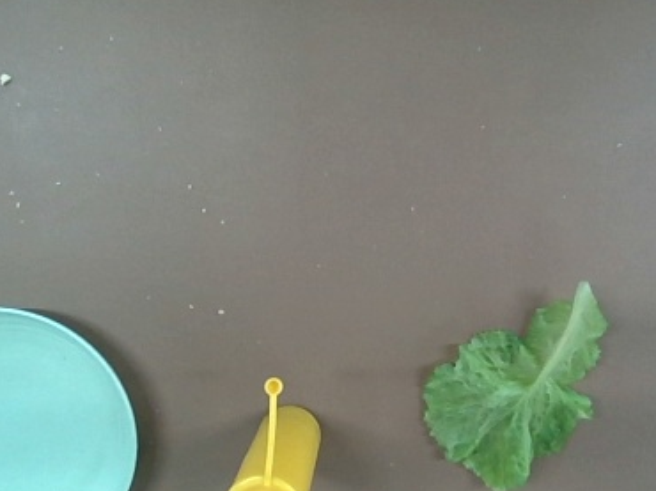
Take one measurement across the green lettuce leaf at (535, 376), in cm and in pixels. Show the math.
True size ≈ 15.8 cm
Edge pixels: (446, 454), (603, 318)
Size in pixels = √((603 − 446)² + (454 − 318)²) = 208 px
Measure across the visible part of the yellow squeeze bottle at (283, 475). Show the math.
True size ≈ 4.3 cm
Edge pixels: (243, 462), (310, 485)
Size in pixels = √((310 − 243)² + (485 − 462)²) = 71 px
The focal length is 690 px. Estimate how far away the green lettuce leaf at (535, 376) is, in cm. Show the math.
Depth = focal length × true size ÷ size in pixels = 690 × 15.8 ÷ 208 = 52.4 cm
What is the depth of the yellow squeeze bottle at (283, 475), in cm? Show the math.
Depth = focal length × true size ÷ size in pixels = 690 × 4.3 ÷ 71 = 41.8 cm
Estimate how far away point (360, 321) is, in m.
0.53
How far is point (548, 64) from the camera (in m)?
0.50
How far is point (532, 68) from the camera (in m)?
0.50
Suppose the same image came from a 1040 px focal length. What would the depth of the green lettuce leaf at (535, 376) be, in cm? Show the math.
Depth = focal length × true size ÷ size in pixels = 1040 × 15.8 ÷ 208 = 79.0 cm
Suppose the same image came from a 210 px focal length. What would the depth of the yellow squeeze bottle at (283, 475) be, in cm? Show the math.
Depth = focal length × true size ÷ size in pixels = 210 × 4.3 ÷ 71 = 12.7 cm
